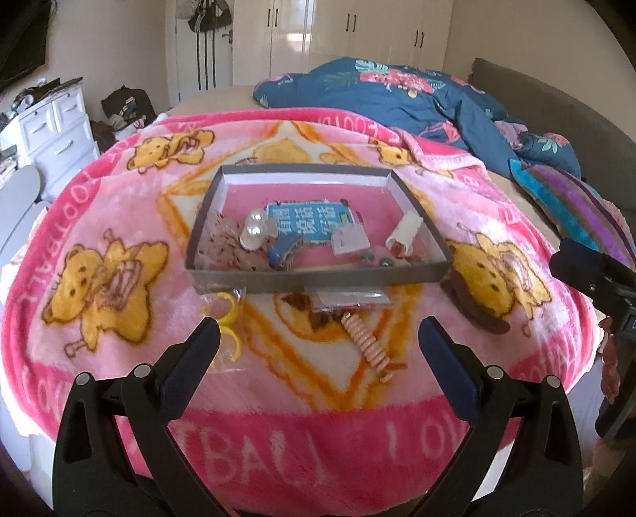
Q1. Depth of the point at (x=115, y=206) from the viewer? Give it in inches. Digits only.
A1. 12.3

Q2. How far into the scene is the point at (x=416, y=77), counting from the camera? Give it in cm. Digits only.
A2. 54.4

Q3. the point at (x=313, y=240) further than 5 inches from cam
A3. Yes

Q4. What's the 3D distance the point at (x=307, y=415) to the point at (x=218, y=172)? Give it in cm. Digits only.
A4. 34.9

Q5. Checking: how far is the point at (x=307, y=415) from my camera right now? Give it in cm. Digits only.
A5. 16.8

